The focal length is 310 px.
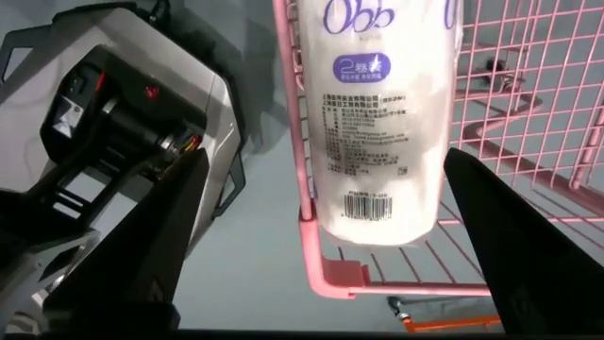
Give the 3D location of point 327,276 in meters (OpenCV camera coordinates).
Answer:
(0.020, 0.084, 0.248)

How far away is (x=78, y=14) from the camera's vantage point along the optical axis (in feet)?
2.01

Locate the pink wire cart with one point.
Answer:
(304,189)

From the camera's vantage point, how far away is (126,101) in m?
0.70

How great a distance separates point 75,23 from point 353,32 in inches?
28.20

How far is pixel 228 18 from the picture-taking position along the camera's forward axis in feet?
2.67

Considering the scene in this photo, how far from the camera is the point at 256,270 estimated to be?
1.26 m

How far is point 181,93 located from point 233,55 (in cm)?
24.0

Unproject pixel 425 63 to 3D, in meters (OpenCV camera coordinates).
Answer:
(0.058, -0.051, 0.147)

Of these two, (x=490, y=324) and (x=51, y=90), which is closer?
(x=51, y=90)

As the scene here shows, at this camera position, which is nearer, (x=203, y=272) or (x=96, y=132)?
(x=96, y=132)

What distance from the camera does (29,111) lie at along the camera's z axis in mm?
707

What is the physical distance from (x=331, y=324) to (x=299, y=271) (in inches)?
15.30

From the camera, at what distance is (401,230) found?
7.23 inches

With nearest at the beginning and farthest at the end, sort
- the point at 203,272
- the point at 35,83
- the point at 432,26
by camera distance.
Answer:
1. the point at 432,26
2. the point at 35,83
3. the point at 203,272

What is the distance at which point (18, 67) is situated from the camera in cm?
67.9

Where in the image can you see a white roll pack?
(378, 123)

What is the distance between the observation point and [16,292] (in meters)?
0.31

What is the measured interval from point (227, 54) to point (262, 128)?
0.23m
